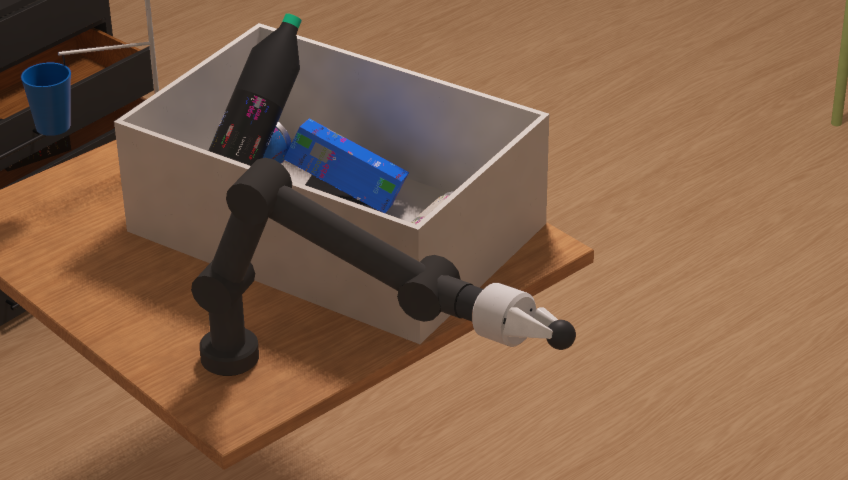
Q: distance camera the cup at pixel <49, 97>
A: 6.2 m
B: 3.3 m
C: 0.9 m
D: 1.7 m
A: B
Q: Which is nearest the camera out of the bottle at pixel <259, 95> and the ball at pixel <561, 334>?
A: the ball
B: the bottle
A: A
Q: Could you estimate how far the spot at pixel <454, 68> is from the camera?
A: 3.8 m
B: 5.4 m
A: B
